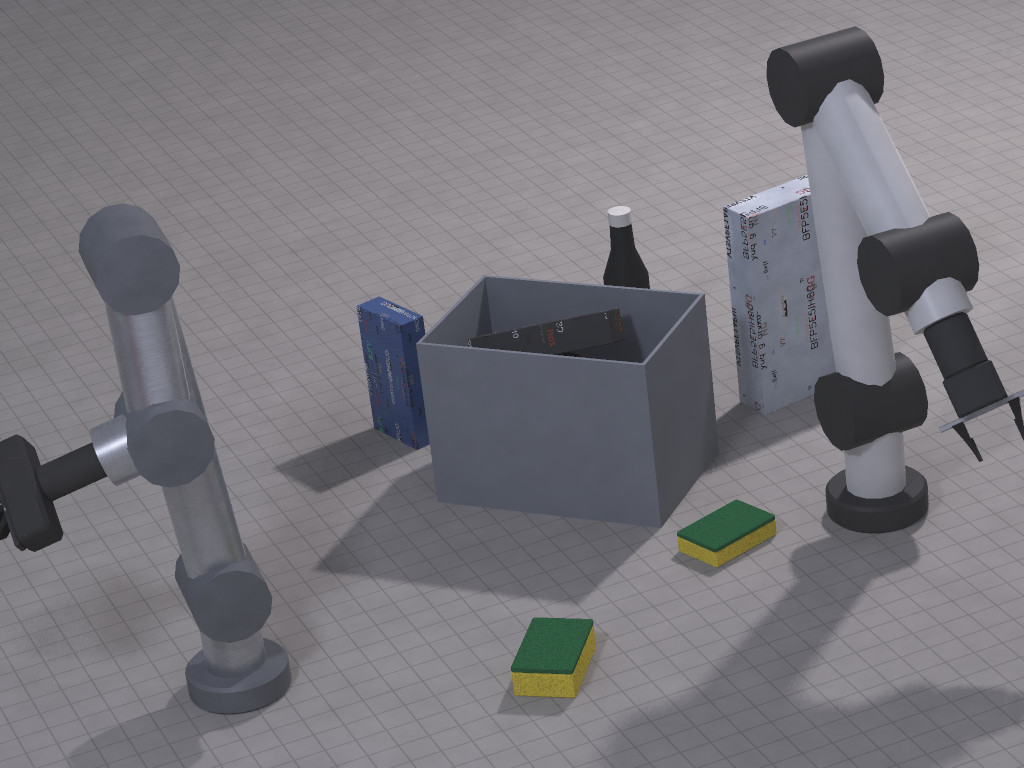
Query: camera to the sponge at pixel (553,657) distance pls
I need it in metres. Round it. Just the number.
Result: 3.4
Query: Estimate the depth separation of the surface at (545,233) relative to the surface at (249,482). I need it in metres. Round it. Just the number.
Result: 0.6
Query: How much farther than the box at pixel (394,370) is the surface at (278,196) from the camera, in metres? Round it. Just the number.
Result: 0.8
